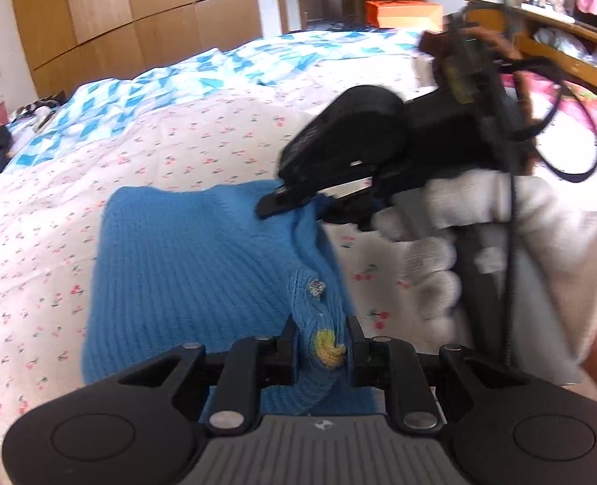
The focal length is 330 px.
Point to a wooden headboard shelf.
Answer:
[585, 50]

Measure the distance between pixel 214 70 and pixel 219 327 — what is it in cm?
74.2

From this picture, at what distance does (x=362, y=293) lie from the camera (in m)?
0.239

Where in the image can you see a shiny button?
(318, 288)

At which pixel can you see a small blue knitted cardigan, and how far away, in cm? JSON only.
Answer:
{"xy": [179, 266], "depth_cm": 22.0}

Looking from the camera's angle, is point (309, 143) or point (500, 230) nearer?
point (500, 230)

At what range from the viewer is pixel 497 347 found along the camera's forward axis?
4.20 inches

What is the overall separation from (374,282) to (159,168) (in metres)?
0.318

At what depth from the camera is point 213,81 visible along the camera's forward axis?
2.209 feet

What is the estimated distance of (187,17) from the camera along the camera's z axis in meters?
1.686

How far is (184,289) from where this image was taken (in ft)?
0.665

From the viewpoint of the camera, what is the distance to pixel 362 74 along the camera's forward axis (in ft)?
1.864

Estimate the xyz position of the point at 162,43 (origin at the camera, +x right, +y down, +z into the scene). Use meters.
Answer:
(-0.914, -1.297, 1.746)

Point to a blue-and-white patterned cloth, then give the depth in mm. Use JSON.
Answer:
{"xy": [112, 111], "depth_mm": 686}

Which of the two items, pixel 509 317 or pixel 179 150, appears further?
pixel 179 150

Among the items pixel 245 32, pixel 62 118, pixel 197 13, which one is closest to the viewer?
pixel 62 118

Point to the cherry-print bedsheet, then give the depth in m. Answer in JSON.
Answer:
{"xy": [55, 275], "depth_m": 0.290}

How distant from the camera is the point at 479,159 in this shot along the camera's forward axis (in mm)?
131

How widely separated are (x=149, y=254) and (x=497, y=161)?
23.2 cm

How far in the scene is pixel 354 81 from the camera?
1.795ft

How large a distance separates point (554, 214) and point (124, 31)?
2.365m

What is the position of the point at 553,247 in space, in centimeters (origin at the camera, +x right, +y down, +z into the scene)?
(9.9, 0.2, 10.1)
